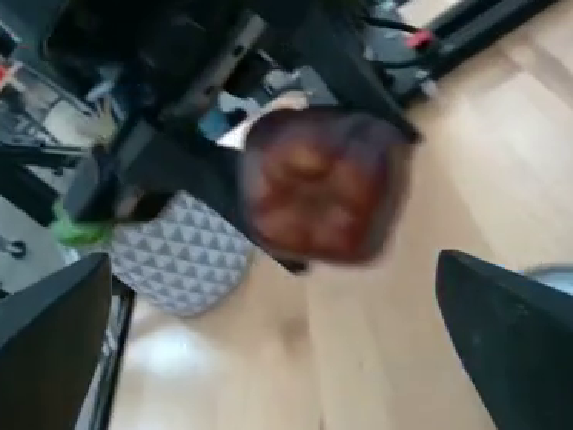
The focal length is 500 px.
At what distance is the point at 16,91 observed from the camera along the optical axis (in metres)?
4.811

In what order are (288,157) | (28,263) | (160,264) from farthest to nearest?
1. (28,263)
2. (160,264)
3. (288,157)

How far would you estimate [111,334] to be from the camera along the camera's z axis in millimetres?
557

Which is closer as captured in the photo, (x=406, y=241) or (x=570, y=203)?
(x=570, y=203)

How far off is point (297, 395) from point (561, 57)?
0.329 meters

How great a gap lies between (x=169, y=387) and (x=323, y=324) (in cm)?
16.6

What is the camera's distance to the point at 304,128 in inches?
6.38

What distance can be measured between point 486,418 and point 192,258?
26.4 cm

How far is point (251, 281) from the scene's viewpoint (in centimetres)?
47.6

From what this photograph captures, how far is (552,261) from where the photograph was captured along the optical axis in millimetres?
309

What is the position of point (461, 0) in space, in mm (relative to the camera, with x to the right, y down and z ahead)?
(175, -216, 510)

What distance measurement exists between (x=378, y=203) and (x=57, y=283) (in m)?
0.102

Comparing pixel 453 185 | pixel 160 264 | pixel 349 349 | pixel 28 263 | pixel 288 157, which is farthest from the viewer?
pixel 28 263

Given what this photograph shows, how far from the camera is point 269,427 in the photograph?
1.176ft

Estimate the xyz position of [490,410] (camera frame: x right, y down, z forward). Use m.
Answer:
(0.037, 0.035, 0.097)

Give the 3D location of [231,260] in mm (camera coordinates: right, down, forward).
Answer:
(-54, 42, 475)

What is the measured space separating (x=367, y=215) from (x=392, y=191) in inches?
0.44

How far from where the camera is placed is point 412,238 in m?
0.386

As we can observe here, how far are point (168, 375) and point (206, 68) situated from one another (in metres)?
0.358

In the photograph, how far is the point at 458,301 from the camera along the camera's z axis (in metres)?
0.104

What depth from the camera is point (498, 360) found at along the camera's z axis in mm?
93

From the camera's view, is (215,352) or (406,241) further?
(215,352)

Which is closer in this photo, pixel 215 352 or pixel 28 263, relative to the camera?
pixel 215 352
